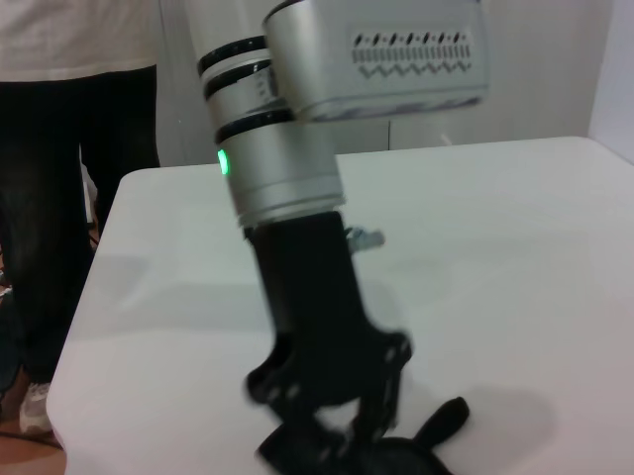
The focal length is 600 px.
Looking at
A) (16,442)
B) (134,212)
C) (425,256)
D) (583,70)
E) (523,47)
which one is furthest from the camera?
(16,442)

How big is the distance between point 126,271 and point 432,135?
3.782 feet

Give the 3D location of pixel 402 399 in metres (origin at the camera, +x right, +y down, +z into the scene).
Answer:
(0.051, 0.103, 0.387)

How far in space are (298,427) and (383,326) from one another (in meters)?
0.179

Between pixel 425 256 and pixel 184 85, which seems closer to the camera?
pixel 425 256

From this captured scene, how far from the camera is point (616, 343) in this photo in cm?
43.3

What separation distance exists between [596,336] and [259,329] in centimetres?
24.7

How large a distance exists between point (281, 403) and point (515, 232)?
1.181 feet

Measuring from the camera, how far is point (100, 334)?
17.63 inches

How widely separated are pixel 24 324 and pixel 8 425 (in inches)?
9.81

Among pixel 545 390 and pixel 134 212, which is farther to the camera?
pixel 134 212

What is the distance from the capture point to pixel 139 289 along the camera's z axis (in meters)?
0.498

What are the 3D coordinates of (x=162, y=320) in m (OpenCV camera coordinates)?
(-0.123, 0.062, 0.462)

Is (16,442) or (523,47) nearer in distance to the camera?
(523,47)

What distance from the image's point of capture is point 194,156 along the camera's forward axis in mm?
1818

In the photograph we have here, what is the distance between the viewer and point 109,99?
1218mm

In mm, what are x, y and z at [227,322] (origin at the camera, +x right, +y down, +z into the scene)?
(-74, 63, 458)

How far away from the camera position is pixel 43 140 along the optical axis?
3.723 feet

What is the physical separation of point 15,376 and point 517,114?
1208 mm

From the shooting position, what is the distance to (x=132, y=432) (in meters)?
0.367

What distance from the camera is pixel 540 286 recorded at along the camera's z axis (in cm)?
49.3

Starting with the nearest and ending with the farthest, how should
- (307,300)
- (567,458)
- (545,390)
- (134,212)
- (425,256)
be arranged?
(307,300)
(567,458)
(545,390)
(425,256)
(134,212)

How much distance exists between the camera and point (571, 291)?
48.7 cm
